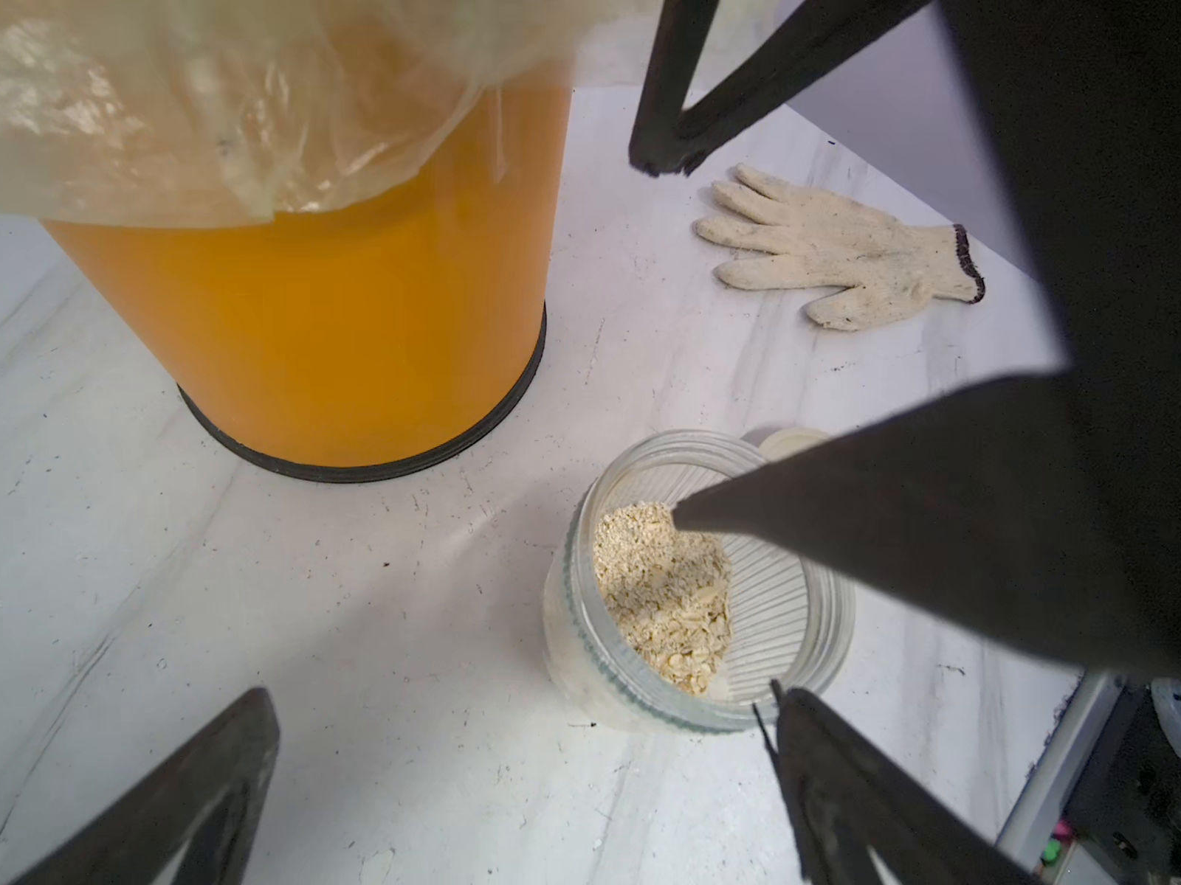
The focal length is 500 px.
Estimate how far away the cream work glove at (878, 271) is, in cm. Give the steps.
Physical size ~ 22.6 cm
Opposite edges: (696, 222), (979, 299)
Apparent size = sqrt((979 - 696)**2 + (299 - 222)**2) = 293 px
Depth = focal length * physical size / apparent size = 500 * 22.6 / 293 = 38.6 cm
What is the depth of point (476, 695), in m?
0.235
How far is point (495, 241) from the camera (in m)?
0.185
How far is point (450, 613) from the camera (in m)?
0.250
